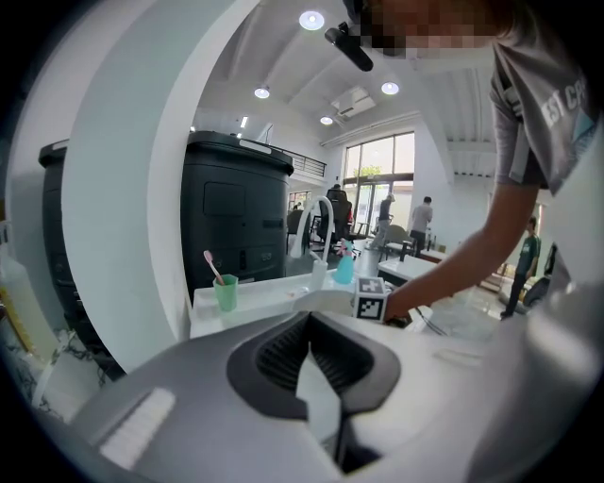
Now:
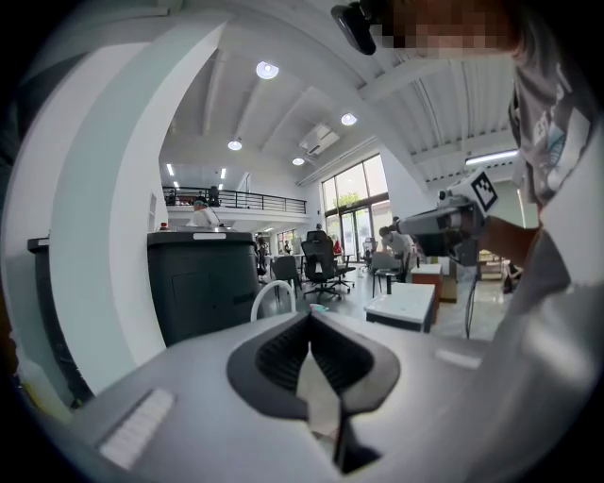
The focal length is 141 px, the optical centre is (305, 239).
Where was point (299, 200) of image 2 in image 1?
[319, 162]
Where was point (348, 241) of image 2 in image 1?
[361, 213]
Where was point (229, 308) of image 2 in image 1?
[258, 231]
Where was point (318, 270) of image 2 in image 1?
[331, 229]
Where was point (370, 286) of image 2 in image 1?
[376, 259]
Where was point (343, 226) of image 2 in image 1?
[359, 197]
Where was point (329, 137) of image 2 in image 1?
[365, 102]
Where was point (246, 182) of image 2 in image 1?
[267, 134]
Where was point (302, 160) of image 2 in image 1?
[330, 120]
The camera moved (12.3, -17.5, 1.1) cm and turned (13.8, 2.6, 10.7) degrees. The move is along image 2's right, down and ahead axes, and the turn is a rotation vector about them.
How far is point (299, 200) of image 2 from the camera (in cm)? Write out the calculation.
Match in image 1: (319, 162)
Lens distortion: too large to triangulate
Depth ≈ 718.1 cm
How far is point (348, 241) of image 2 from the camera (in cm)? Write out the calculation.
Match in image 1: (361, 213)
Lens distortion: small
Without the rotation = (361, 213) rotated by (-13.8, -2.6, -10.7) degrees = (350, 238)
Disparity in y = 238 − 241 = -3 px, too small to triangulate
Depth ≈ 586.2 cm
